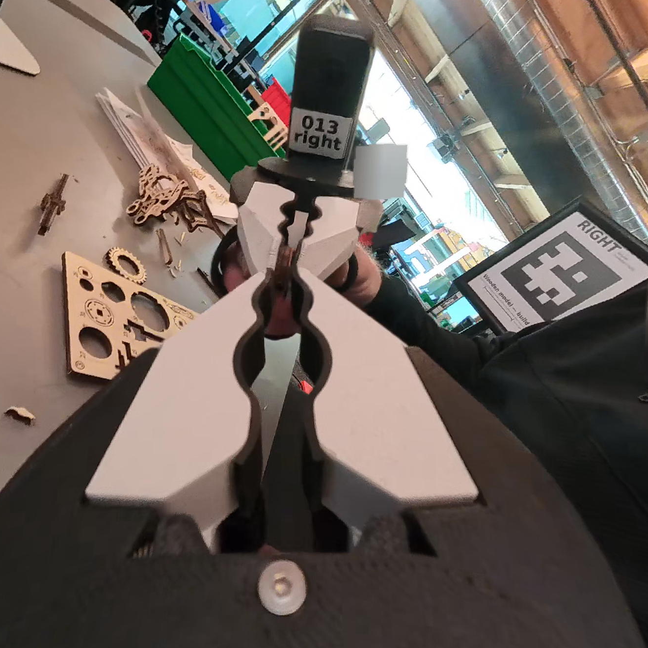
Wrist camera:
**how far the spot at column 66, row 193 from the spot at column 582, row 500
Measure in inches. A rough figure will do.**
16

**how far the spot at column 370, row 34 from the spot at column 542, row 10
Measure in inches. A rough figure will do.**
191

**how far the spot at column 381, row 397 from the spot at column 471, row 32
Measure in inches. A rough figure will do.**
196

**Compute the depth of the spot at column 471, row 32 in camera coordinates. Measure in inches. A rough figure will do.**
155

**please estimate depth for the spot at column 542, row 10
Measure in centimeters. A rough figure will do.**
375

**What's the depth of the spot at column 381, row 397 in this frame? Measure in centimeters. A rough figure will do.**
8

